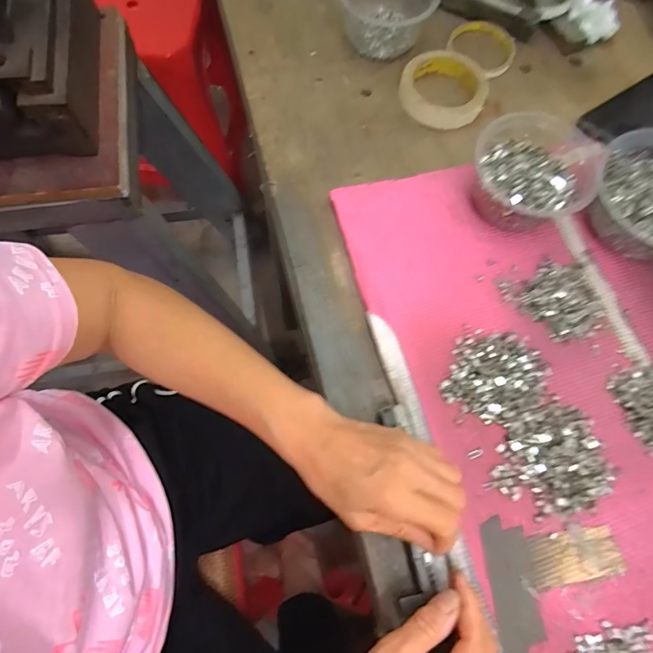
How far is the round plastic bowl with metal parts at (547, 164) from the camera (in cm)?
43.7
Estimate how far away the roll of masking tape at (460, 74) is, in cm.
51.2
